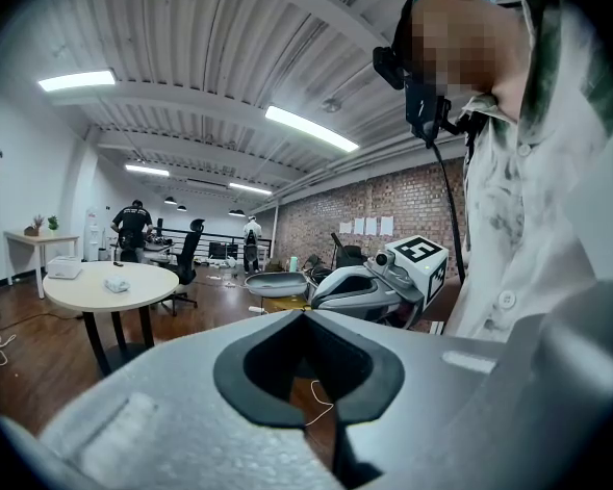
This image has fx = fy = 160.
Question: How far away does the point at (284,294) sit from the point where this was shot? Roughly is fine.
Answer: ~3 ft

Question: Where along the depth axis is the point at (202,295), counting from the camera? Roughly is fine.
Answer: ~8 ft

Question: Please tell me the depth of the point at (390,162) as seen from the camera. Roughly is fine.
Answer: ~7 ft

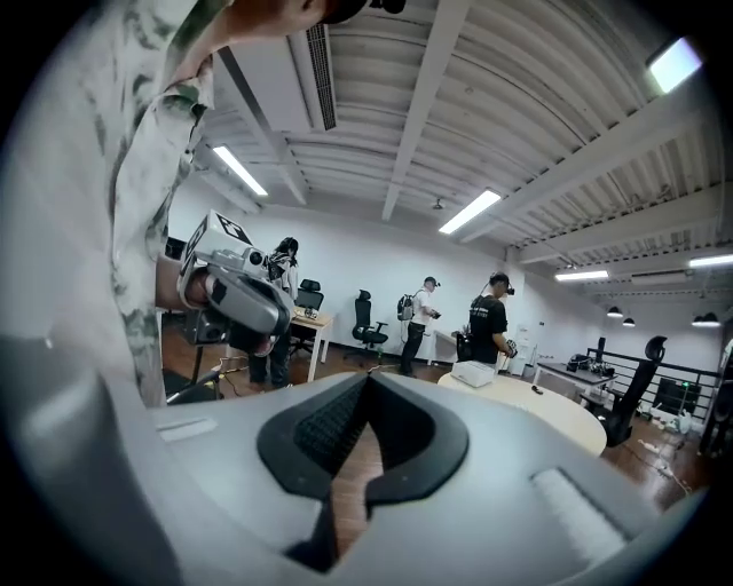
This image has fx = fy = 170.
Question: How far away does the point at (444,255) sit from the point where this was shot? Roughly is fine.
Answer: ~11 ft

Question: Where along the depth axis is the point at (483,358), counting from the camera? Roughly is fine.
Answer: ~4 ft

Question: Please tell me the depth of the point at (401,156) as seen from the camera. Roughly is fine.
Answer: ~5 ft

